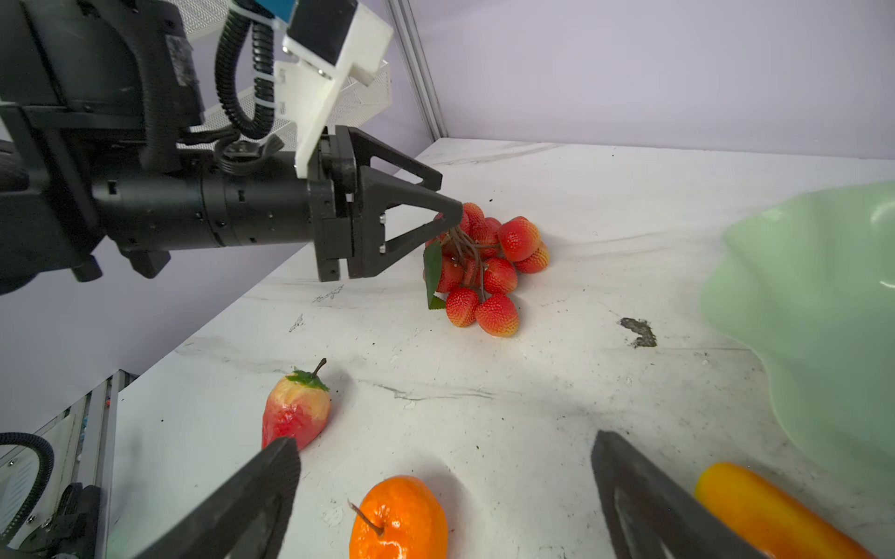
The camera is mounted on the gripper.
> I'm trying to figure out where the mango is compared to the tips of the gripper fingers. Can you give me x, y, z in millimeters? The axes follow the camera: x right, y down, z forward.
148, 53, 48
